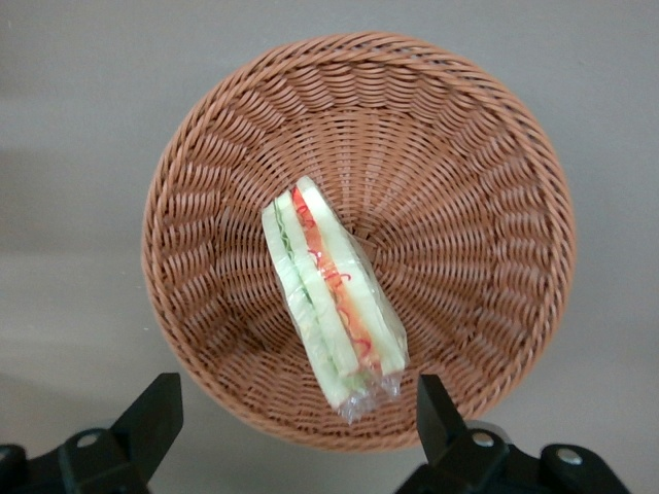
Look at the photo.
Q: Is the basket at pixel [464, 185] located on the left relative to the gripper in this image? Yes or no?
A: No
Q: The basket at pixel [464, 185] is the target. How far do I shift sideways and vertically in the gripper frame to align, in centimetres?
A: Move the gripper 11.1 cm right and 7.9 cm up.
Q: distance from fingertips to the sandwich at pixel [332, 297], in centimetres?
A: Estimated at 7.7 cm.
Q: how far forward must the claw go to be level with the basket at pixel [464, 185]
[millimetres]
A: About 147 mm.
